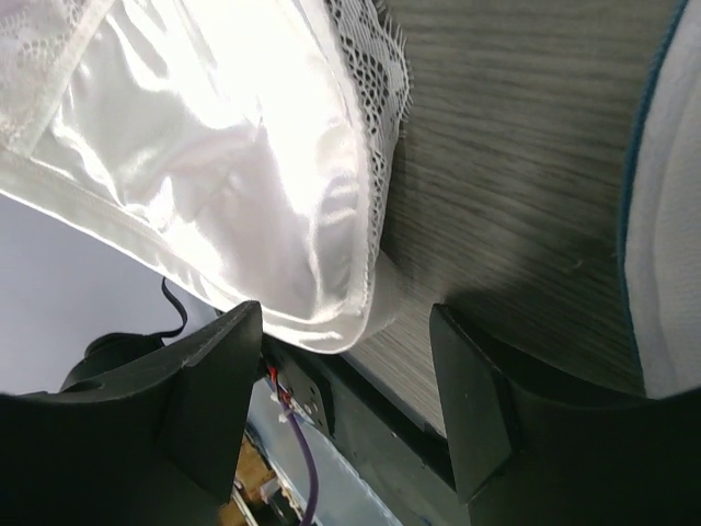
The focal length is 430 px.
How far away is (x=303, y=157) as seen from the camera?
0.133m

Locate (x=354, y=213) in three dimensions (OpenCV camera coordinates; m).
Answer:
(0.001, -0.015, 0.130)

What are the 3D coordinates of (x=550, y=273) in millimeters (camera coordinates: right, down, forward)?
(49, 3, 106)

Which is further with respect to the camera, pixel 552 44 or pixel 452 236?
pixel 452 236

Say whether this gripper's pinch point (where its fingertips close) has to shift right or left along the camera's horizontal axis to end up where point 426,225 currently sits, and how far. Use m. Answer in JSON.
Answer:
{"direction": "right", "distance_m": 0.026}

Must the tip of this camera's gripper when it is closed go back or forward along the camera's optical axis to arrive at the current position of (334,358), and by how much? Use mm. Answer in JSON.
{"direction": "forward", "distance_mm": 128}

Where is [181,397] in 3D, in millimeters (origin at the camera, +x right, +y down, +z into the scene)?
(-33, 26, 82)

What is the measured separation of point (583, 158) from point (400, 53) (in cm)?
5.4

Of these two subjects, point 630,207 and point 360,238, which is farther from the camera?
point 360,238

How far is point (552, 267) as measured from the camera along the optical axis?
0.105 m

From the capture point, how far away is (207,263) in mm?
164

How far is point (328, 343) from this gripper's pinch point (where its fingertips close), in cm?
1.6

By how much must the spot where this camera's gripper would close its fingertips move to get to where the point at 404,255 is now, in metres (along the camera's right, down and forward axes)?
(0.022, -0.020, 0.004)

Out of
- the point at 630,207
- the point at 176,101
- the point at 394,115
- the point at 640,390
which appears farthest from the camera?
the point at 176,101

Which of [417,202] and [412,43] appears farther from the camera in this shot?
[417,202]

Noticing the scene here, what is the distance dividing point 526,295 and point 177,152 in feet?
0.416

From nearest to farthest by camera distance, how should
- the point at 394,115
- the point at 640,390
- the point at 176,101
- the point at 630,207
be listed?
the point at 630,207 → the point at 640,390 → the point at 394,115 → the point at 176,101

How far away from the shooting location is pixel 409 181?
13.4 centimetres

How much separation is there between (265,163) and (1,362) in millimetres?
583

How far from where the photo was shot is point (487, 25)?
0.091 meters

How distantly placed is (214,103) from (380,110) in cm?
6.3

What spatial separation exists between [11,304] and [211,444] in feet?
1.823

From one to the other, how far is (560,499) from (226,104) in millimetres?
139

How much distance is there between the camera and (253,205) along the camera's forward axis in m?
0.154

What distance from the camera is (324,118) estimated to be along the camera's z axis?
0.120 metres

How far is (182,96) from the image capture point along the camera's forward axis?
0.151 meters

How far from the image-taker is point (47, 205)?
181 mm
